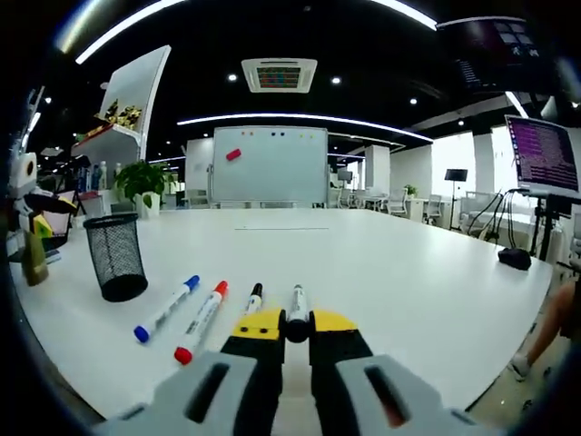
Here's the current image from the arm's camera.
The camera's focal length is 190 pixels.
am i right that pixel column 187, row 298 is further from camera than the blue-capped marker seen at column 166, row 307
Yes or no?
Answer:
Yes.
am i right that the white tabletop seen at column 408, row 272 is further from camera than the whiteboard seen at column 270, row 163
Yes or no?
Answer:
No.
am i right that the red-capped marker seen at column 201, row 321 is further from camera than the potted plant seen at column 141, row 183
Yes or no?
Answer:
No.
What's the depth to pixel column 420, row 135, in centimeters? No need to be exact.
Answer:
439 centimeters.
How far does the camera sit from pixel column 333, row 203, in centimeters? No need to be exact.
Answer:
505 centimeters.
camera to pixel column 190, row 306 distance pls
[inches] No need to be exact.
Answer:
7 inches.
